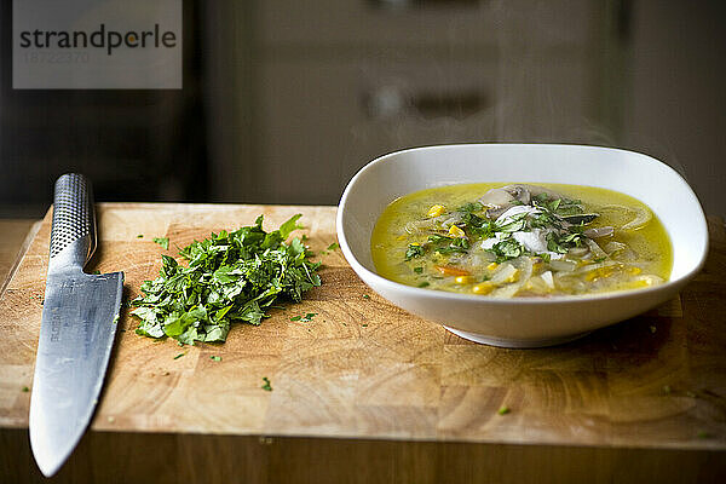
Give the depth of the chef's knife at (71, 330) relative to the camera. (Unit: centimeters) 72.0 centimeters.
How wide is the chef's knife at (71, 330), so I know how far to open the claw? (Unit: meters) 0.039 meters.
